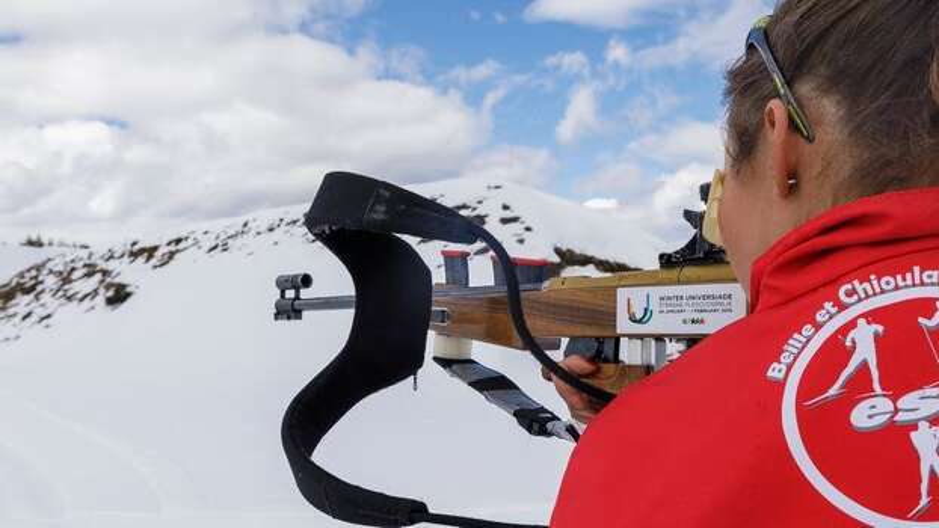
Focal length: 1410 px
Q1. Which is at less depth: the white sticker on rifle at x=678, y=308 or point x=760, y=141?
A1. Point x=760, y=141.

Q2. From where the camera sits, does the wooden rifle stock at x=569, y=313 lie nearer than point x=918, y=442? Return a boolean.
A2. False

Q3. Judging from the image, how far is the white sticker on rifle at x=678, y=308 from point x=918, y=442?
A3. 0.64 m.

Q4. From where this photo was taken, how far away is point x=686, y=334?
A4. 1.47 m.

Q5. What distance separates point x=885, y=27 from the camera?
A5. 0.91 m.

